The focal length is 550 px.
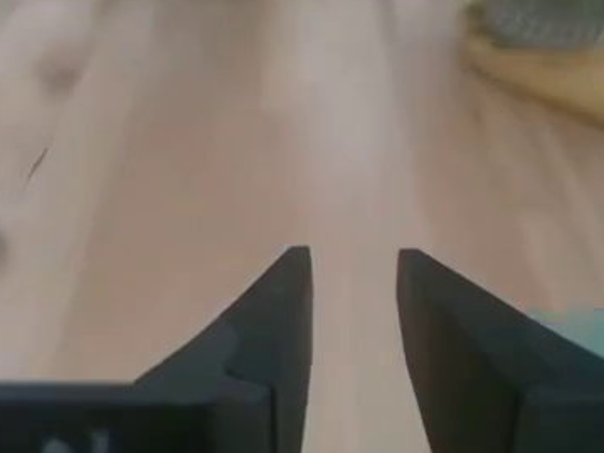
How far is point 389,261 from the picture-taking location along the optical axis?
0.946 ft

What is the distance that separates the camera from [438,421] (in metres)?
0.086

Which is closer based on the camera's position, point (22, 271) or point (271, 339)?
point (271, 339)

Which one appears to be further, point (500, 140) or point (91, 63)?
point (91, 63)

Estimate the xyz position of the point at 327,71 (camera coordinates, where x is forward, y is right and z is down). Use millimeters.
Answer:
(404, 19, -117)

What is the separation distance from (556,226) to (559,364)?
0.848ft

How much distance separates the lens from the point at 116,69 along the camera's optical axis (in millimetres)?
417

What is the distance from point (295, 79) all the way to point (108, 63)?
15.3 cm

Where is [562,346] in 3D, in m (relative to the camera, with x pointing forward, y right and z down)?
(0.070, 0.033, 0.015)

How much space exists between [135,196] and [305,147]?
110mm

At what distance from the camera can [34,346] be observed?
26.3 centimetres

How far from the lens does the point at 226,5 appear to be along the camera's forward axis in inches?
18.83

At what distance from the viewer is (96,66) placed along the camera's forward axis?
16.60 inches

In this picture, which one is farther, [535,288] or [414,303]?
[535,288]

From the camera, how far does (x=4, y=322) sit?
272 mm

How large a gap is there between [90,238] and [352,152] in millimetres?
165

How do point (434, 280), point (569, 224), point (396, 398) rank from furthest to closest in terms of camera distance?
1. point (569, 224)
2. point (396, 398)
3. point (434, 280)

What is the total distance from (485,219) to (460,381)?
0.792ft

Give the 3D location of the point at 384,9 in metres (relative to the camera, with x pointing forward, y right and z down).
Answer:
(0.462, 0.072, -0.189)

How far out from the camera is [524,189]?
318 mm

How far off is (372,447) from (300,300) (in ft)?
0.533

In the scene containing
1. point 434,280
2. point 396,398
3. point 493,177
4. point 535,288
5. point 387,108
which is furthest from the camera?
point 387,108

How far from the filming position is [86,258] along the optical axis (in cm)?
29.6
